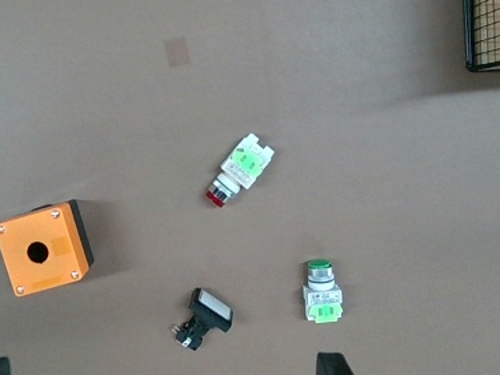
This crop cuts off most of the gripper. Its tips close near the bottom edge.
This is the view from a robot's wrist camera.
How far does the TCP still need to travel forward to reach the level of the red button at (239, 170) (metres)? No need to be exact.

0.38 metres.

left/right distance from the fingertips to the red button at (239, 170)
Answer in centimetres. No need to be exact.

Right by 5 centimetres.

